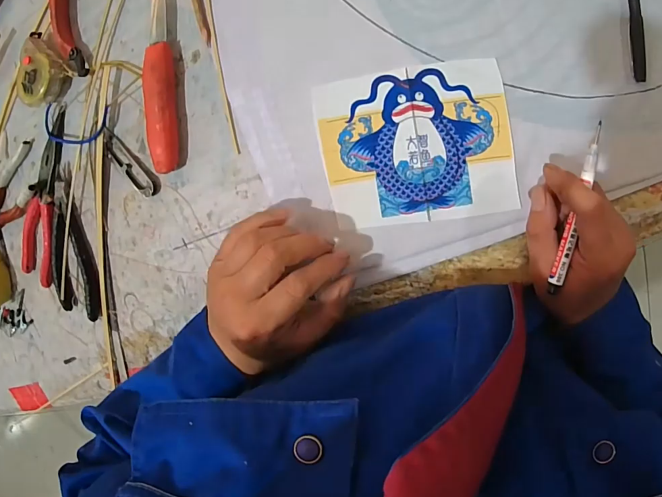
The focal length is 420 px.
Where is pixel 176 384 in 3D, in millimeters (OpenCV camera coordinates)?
(-130, 112, 317)

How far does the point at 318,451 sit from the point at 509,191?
9.31 inches

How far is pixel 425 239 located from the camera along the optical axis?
327 millimetres

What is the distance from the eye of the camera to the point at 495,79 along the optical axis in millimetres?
281

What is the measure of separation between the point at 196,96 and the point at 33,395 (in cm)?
52.6

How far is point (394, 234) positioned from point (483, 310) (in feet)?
0.31

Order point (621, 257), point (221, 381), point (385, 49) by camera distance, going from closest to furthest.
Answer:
point (621, 257), point (385, 49), point (221, 381)

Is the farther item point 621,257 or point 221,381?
point 221,381

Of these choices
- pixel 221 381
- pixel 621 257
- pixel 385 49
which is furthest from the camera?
pixel 221 381

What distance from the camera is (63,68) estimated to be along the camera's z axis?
0.32 metres

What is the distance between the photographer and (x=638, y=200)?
0.29 m

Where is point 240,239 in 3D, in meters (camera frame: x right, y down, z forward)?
(-0.065, -0.006, 0.295)

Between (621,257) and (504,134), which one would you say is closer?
(621,257)

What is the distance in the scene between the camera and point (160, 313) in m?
0.40

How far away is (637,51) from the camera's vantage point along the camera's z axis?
0.24 m

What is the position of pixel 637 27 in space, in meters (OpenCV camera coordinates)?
(0.246, -0.181, 0.238)

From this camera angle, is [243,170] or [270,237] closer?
[270,237]

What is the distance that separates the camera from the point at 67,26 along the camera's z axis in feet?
1.02

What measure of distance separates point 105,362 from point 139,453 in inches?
10.57

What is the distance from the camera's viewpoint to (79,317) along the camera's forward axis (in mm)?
426

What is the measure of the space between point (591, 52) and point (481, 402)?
0.923ft

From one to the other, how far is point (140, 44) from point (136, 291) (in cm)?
23.6

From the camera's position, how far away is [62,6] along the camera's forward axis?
0.30m
